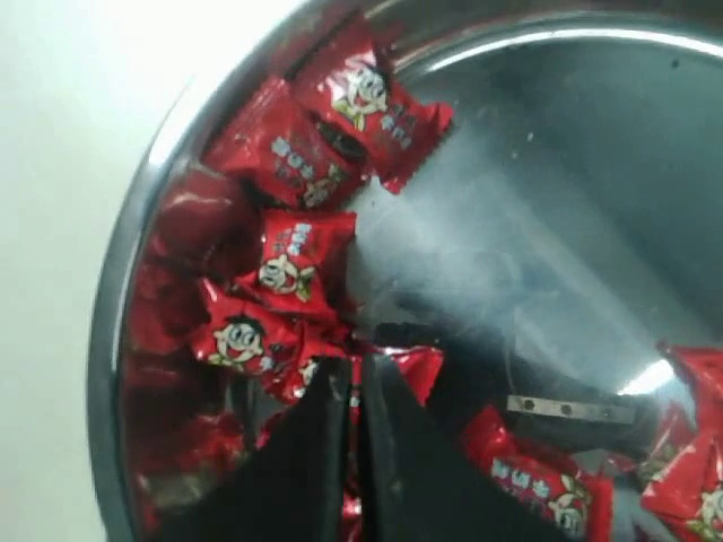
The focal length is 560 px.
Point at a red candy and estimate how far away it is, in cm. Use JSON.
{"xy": [272, 143], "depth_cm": 13.9}
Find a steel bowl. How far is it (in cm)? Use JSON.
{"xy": [554, 234], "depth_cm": 14.9}
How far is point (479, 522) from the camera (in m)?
0.063
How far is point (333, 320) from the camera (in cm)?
14.8
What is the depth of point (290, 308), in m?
0.141
